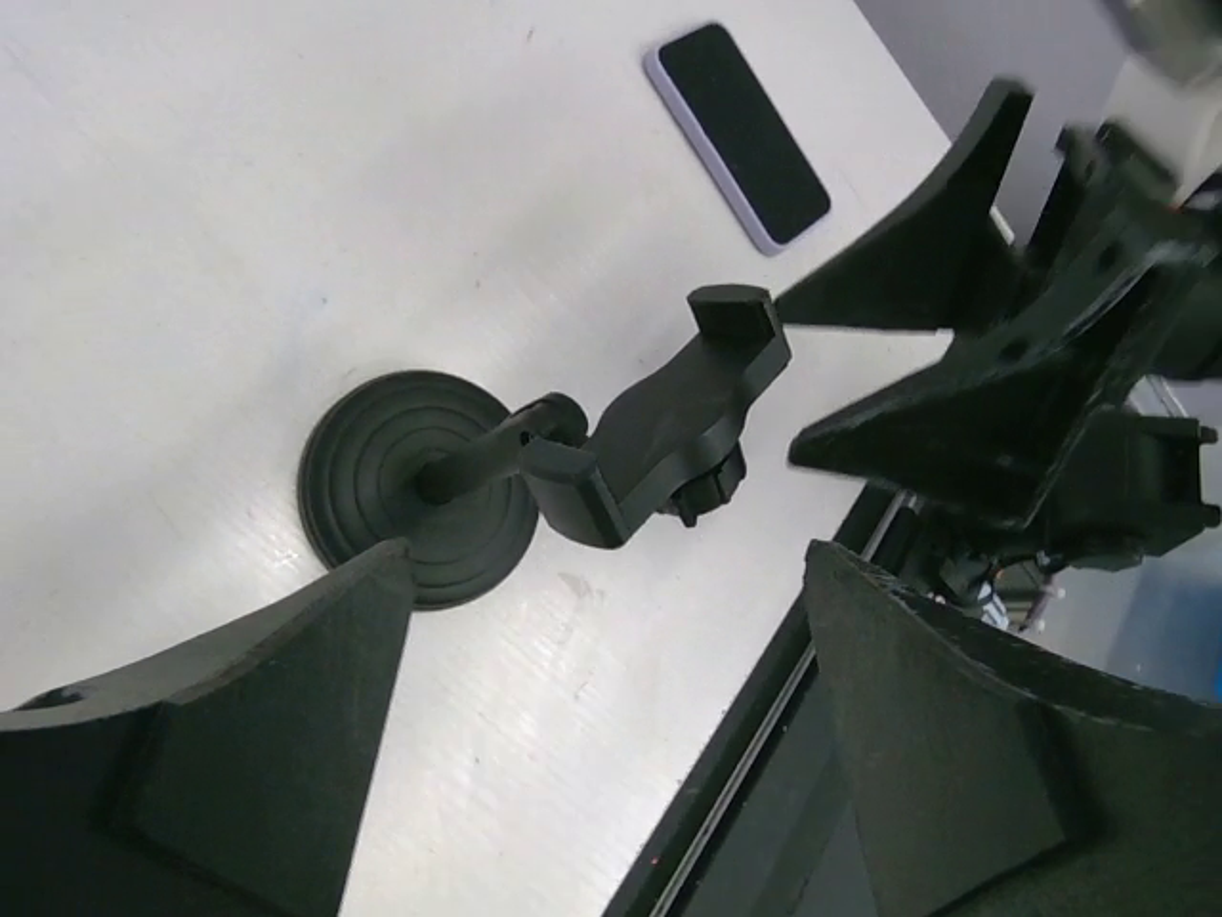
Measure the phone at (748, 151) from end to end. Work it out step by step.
Physical size: about 14.4 cm
Opposite edges: (678, 39), (800, 233)
Size in pixels = sqrt((800 - 678)^2 + (233 - 39)^2) = 229 px
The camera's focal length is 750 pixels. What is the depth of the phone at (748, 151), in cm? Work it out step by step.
Depth = focal length * physical size / size in pixels = 750 * 14.4 / 229 = 47.2 cm
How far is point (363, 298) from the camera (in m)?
0.356
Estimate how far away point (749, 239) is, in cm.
48.3
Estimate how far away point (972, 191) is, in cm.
28.7
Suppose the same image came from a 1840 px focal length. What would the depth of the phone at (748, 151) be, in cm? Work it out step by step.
Depth = focal length * physical size / size in pixels = 1840 * 14.4 / 229 = 115.7 cm
